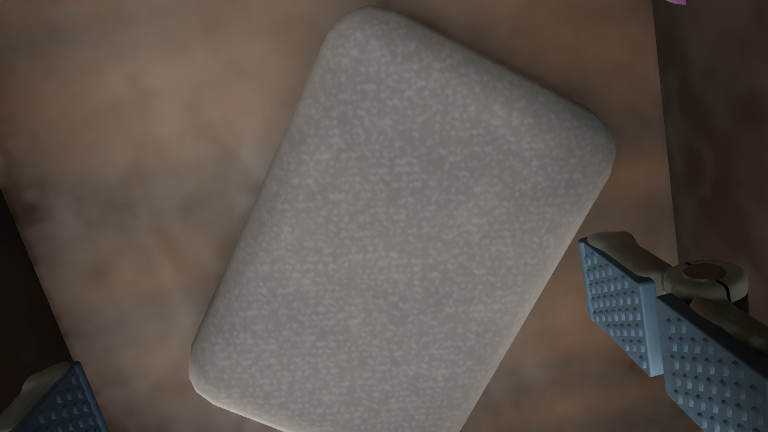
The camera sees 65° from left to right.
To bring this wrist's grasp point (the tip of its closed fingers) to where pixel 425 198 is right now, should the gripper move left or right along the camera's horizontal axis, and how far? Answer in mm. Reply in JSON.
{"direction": "right", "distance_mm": 26}

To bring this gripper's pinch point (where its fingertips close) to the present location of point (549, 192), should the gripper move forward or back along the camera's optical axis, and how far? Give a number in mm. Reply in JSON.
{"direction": "forward", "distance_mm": 34}

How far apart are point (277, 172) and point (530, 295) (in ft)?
0.323

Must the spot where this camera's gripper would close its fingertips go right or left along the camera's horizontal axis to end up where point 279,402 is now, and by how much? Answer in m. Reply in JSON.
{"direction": "left", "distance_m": 0.026}

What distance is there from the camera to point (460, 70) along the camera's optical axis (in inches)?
7.60

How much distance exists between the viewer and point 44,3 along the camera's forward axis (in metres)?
0.213

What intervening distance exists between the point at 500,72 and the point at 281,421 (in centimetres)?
14.7

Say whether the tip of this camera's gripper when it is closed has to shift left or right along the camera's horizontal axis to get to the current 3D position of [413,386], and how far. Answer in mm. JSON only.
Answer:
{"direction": "right", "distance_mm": 23}

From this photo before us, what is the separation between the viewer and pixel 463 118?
19.5cm

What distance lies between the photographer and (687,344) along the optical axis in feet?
0.386

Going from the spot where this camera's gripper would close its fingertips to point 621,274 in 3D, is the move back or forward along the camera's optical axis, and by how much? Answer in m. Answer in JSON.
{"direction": "back", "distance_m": 0.027}

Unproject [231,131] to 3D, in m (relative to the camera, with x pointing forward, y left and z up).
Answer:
(0.228, 0.057, 0.032)

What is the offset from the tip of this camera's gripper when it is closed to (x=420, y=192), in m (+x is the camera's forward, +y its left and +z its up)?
(0.033, -0.024, 0.041)

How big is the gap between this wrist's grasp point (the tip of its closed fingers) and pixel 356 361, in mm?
52

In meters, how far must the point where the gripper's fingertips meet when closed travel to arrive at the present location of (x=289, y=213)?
0.052

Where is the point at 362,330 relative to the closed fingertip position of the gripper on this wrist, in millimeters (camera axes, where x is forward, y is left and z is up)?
(46, -5, -7)

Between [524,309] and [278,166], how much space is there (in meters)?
0.101

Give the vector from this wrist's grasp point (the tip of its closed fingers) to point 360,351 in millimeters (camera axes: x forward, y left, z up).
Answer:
(48, -4, -15)

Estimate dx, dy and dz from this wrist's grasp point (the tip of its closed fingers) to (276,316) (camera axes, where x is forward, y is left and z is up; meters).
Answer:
(0.043, 0.025, -0.001)

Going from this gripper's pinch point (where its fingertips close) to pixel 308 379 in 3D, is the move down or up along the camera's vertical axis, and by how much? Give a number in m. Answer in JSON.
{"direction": "down", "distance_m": 0.025}
